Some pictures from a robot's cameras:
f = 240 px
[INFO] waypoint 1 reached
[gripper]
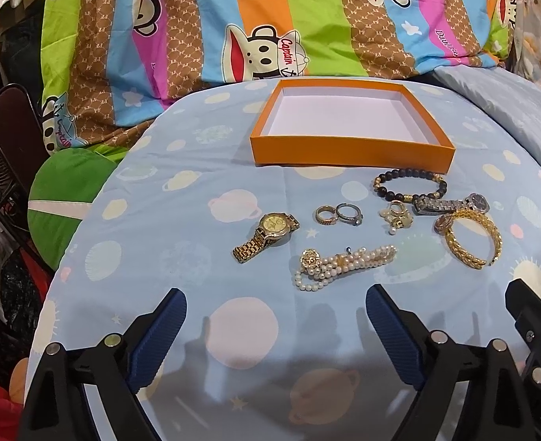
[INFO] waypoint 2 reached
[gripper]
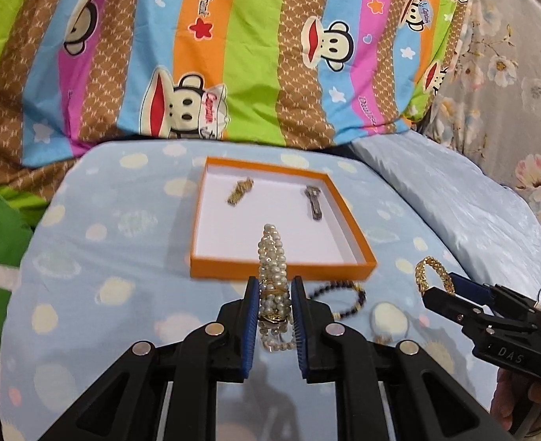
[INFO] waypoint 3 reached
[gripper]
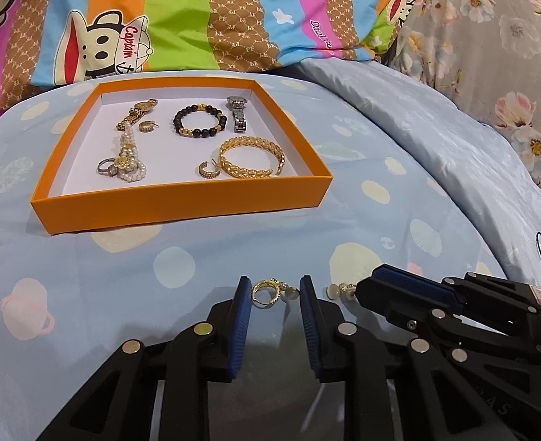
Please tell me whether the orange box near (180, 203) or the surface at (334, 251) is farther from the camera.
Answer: the surface at (334, 251)
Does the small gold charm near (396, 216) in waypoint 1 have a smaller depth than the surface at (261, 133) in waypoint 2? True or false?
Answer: true
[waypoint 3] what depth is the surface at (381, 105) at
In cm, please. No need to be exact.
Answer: 37 cm
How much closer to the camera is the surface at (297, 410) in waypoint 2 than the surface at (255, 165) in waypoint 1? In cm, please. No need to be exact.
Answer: 9 cm
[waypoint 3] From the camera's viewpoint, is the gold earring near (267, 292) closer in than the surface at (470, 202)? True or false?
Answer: true
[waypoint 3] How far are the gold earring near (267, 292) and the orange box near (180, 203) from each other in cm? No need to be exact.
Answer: 7 cm
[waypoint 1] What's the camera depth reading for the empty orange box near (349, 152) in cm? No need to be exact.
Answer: 21 cm
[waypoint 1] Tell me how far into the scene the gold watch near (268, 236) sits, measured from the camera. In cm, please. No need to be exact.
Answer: 17 cm
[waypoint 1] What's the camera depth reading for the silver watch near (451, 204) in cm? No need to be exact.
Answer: 17 cm
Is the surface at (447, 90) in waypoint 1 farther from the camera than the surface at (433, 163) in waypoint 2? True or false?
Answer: false
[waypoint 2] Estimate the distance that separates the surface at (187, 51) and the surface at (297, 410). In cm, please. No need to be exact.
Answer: 65 cm
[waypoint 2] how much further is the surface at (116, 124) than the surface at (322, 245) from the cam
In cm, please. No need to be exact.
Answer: 12 cm
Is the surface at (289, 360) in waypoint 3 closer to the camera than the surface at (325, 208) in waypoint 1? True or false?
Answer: true
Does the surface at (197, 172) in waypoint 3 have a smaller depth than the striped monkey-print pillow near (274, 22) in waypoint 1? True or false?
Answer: true
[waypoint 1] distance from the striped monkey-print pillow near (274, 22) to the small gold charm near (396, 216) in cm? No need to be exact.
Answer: 57 cm
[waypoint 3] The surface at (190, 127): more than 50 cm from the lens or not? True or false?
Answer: false
